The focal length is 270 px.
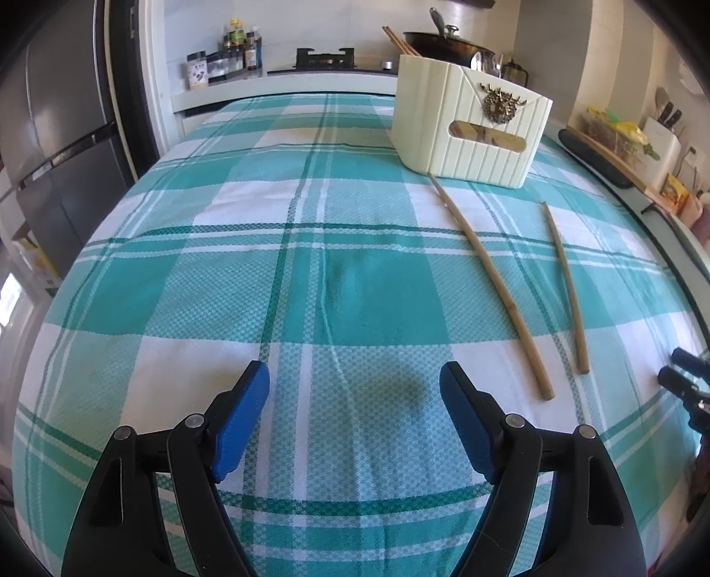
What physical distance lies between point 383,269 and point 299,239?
0.06 meters

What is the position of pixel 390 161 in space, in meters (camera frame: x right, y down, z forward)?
(0.042, -0.147, 0.278)

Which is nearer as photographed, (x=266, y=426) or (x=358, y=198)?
(x=266, y=426)

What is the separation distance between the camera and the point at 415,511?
0.09 m

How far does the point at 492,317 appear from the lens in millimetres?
153

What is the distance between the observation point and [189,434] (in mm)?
63

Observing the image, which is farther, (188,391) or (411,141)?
(411,141)

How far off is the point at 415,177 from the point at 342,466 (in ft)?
0.84

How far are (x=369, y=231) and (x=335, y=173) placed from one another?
96mm

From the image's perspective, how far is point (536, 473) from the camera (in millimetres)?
47

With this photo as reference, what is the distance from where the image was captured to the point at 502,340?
14.2cm

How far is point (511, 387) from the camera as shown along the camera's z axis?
0.405ft

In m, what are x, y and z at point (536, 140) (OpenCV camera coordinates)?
(0.203, -0.170, 0.218)

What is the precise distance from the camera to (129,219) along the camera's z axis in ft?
0.66

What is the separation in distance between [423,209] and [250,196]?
150 millimetres

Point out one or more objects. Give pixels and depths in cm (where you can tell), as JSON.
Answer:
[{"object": "cream ribbed utensil holder", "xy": [471, 129], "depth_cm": 22.0}, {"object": "fridge", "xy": [58, 147]}]

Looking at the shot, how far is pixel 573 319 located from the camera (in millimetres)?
150

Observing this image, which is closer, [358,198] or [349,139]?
[358,198]
